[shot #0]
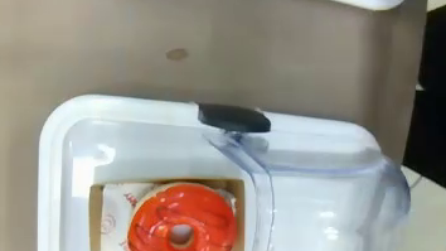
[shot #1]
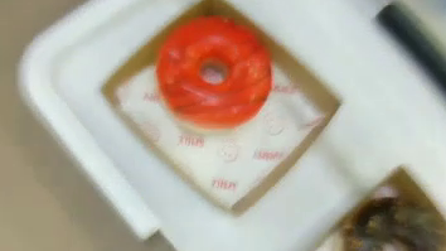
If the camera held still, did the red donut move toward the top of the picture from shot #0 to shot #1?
yes
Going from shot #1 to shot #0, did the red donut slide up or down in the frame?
down
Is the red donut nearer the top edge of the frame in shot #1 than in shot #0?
yes
